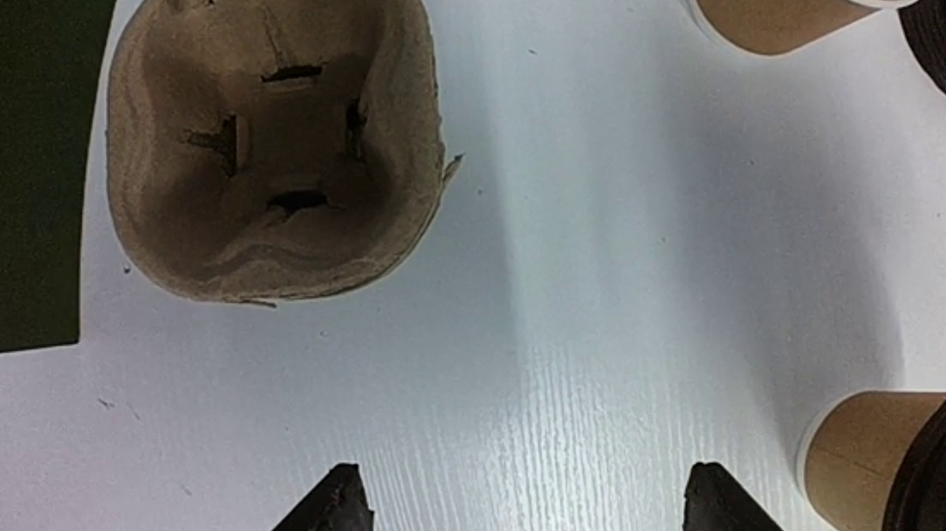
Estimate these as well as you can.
Pushing the cup rightward: does that bring it nearer the image centre?
Answer:
no
If the cup swapped spots with whatever lies at the centre of the frame, would the centre item head left or right?
Answer:
right
With the camera held level facing north, which way from centre lies the pulp carrier tray at (257, 120), east or west?
Answer:
west
